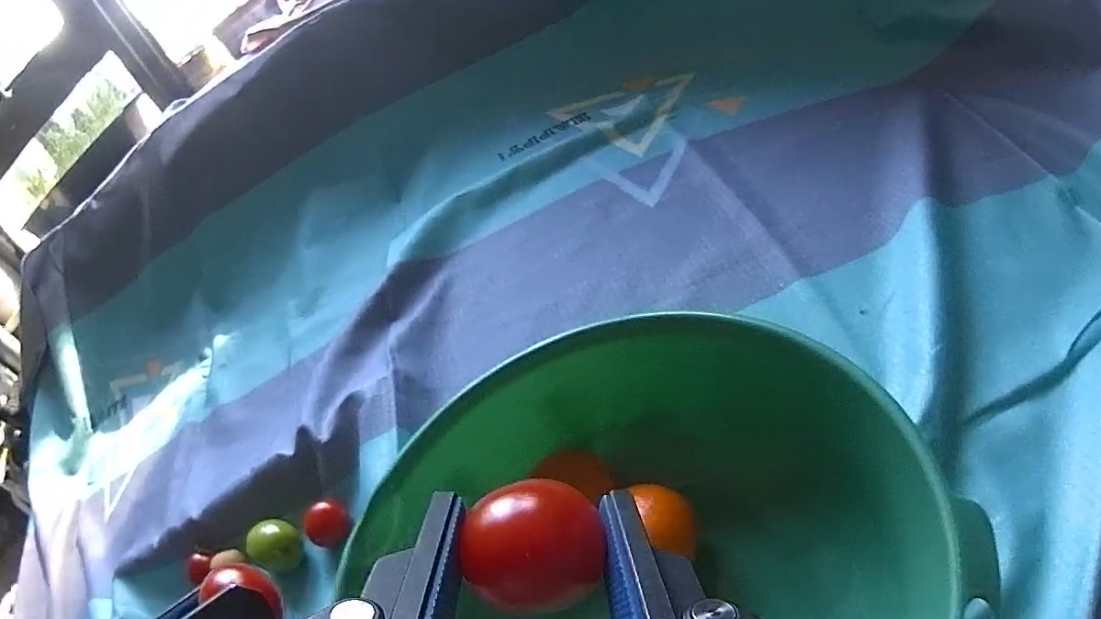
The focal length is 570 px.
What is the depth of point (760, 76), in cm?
41.4
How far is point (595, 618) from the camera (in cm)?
21.7
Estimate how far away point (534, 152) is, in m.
0.45
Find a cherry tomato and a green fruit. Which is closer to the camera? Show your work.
Cherry tomato: at (532, 542), depth ≈ 10.2 cm
Green fruit: at (276, 545), depth ≈ 29.3 cm
Comparison: 10.2 < 29.3
Closer: cherry tomato
